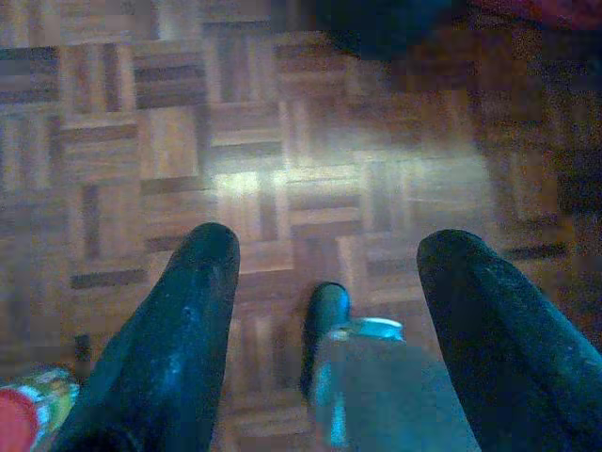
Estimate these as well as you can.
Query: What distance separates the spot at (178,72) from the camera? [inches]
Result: 26.9 in
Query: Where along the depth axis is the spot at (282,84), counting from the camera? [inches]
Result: 27.2 in
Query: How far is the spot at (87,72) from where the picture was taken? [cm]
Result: 67.8 cm
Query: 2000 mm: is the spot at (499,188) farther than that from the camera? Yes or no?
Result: no
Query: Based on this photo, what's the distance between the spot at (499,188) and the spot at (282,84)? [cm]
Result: 44.1 cm
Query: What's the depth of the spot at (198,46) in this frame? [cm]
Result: 68.9 cm
